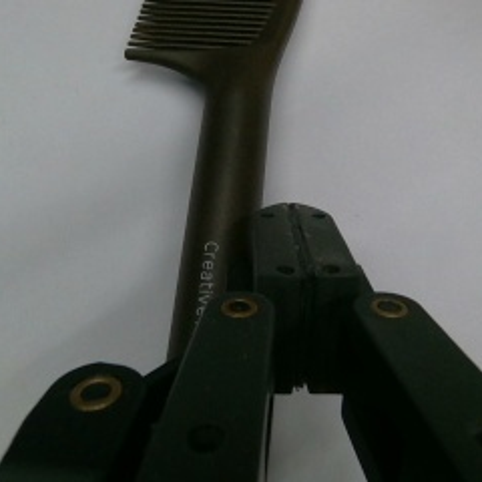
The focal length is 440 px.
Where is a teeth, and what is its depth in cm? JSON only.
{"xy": [179, 25], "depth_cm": 13.0}
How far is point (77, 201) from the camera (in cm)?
12.1
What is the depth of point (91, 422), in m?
0.05
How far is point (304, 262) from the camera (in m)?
0.08
